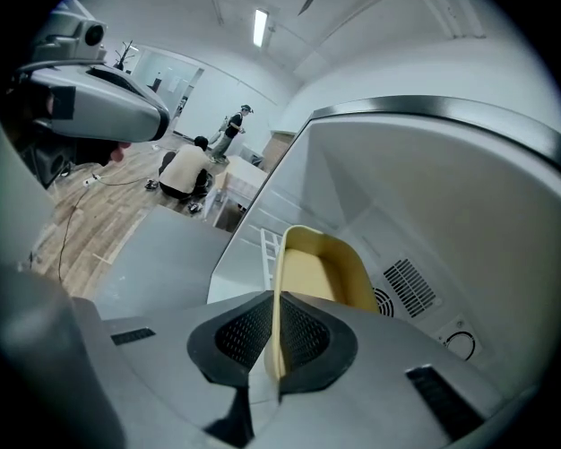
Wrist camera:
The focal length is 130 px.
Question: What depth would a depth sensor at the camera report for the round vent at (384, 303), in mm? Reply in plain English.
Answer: 168 millimeters.

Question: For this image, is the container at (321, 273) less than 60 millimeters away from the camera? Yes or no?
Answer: No

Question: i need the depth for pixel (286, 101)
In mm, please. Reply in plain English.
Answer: It's roughly 2900 millimeters from the lens.

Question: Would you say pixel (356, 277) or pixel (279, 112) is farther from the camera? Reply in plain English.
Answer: Probably pixel (279, 112).

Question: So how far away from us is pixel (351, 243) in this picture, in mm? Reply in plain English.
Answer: Estimated at 269 millimeters.

